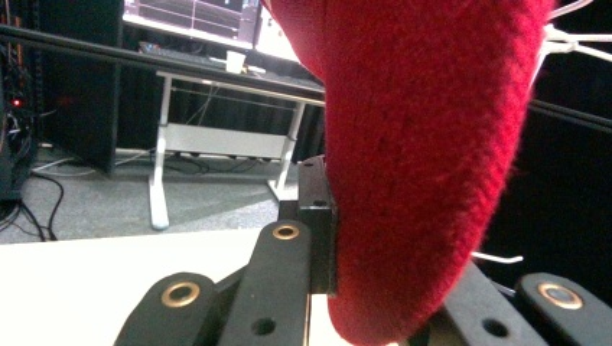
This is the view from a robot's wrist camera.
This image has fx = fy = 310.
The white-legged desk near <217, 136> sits six feet from the camera.
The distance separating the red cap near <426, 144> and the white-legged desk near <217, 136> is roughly six feet.
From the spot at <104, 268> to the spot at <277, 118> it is six feet.
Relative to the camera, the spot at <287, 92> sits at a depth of four feet.
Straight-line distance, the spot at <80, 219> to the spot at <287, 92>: three feet.
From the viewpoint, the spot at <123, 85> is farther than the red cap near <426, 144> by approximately five feet.
